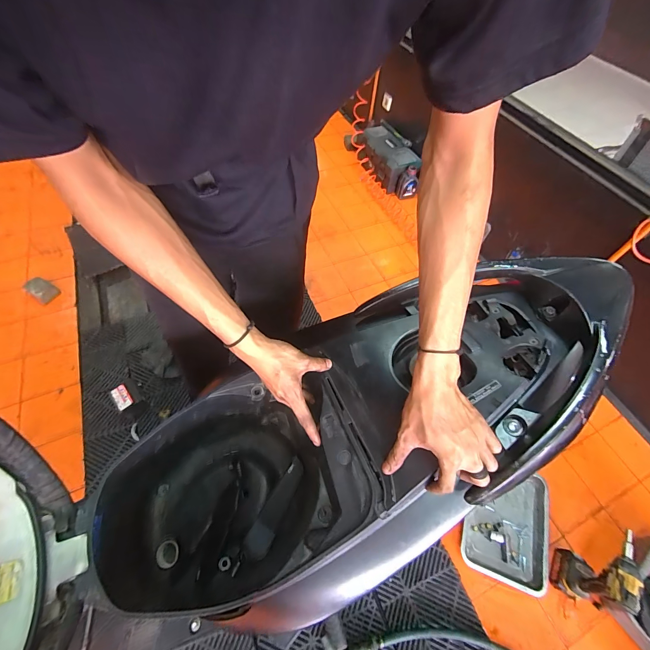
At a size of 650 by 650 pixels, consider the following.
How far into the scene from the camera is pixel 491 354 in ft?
1.409

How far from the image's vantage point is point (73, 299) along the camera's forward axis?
1.409 metres

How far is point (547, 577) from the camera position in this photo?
2.945ft

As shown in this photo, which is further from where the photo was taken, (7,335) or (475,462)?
(7,335)

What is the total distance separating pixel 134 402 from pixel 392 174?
66.42 inches

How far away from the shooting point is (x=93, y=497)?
1.567 feet

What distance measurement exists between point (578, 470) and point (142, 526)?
137.5 cm

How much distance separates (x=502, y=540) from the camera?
0.956m

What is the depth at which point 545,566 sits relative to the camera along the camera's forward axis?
91.7cm

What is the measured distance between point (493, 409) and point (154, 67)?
0.458 meters

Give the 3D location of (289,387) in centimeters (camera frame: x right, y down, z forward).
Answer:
(-4.8, 8.7, 42.7)

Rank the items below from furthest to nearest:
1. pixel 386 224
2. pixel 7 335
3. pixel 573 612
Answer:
1. pixel 386 224
2. pixel 7 335
3. pixel 573 612

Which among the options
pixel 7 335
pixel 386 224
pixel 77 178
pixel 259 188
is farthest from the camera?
pixel 386 224

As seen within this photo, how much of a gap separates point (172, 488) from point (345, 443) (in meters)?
0.448

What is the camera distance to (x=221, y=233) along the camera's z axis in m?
0.471

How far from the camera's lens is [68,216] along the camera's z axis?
1644mm

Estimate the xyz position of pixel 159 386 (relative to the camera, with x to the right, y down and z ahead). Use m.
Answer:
(-0.627, 0.235, 1.194)

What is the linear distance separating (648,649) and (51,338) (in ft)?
7.161

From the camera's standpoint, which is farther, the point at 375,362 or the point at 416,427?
the point at 375,362

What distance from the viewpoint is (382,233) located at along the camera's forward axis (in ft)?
5.684

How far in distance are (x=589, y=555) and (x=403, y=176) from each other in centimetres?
182.0

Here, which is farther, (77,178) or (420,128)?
(420,128)

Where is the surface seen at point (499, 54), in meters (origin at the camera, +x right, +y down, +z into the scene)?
(0.131, -0.204, 0.233)
